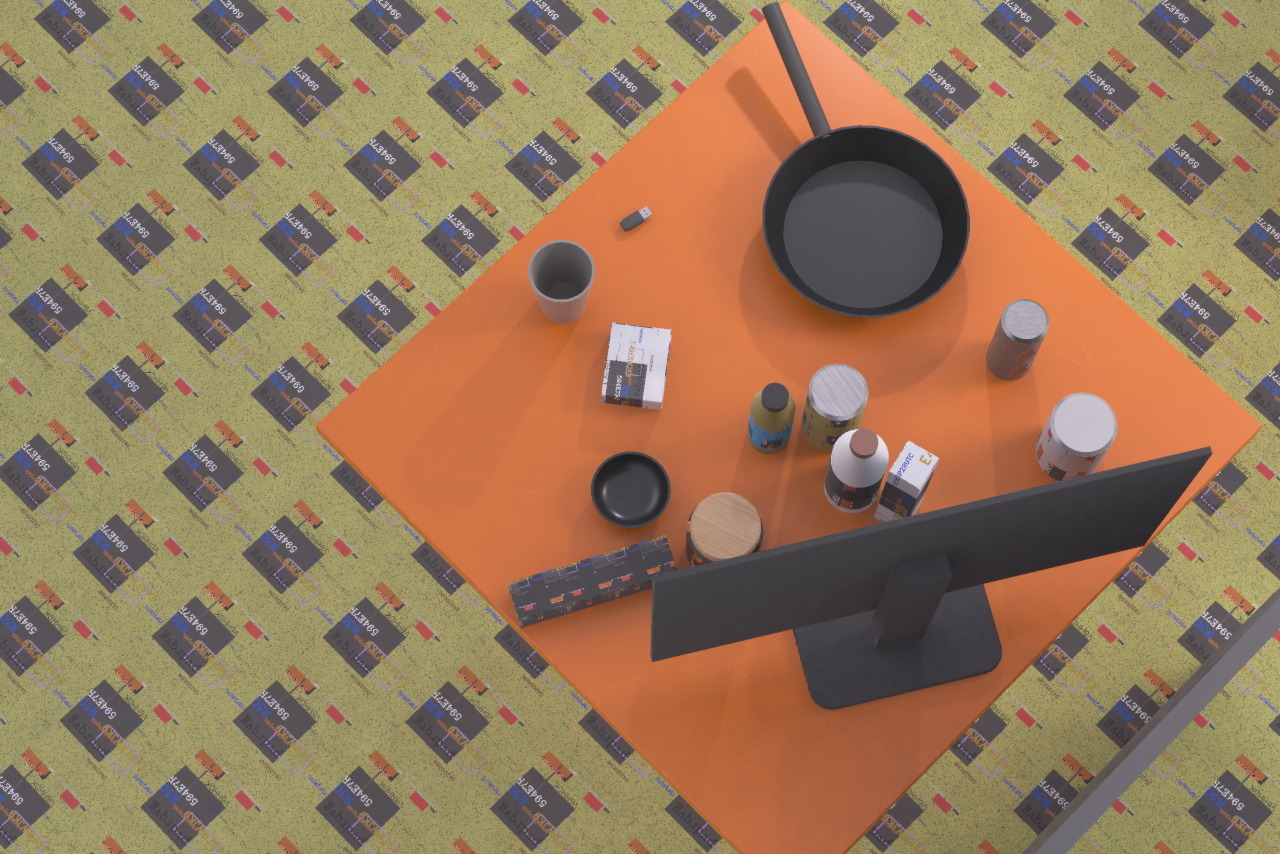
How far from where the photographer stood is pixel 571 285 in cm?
291.5

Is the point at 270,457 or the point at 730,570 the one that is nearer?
the point at 730,570

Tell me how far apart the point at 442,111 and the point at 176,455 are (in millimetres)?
676

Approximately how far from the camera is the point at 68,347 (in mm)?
3772

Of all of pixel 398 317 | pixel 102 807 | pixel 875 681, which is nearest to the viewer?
pixel 875 681

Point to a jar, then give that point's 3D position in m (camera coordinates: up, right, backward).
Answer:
(722, 529), at (-0.111, 0.090, -2.731)

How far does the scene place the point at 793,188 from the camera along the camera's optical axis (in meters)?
2.945

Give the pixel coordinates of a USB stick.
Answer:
(635, 219)

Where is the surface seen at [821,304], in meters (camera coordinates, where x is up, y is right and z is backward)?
(0.140, 0.207, -2.865)

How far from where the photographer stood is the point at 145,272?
3809 mm

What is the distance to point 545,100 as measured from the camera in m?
3.899

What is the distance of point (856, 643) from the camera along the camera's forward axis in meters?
2.780

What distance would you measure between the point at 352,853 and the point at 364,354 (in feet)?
2.447

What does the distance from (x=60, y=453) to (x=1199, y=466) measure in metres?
1.895

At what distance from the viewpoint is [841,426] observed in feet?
9.075

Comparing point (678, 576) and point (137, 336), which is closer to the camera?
point (678, 576)

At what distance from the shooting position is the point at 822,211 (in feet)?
9.659

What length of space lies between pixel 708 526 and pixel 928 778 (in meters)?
0.990

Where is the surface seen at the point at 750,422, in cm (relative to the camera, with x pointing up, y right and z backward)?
(0.5, 12.3, -280.4)
